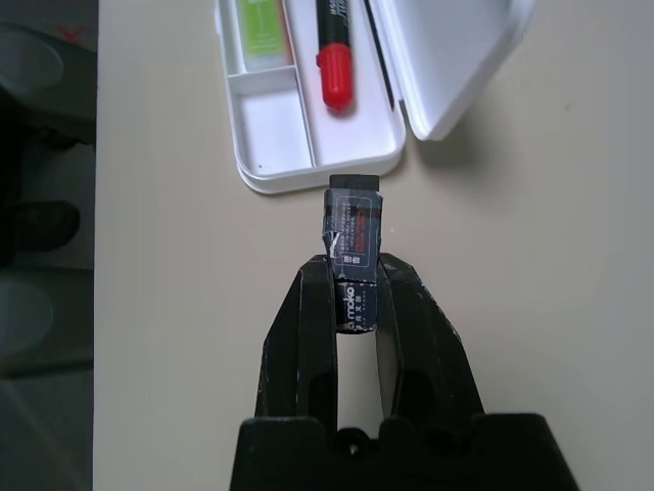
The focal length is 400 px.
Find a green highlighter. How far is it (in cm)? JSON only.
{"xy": [260, 15], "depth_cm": 21.8}
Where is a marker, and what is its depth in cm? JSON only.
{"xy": [334, 55], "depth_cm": 20.9}
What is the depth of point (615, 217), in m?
0.199
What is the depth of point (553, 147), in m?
0.211
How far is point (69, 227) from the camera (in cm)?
93.3
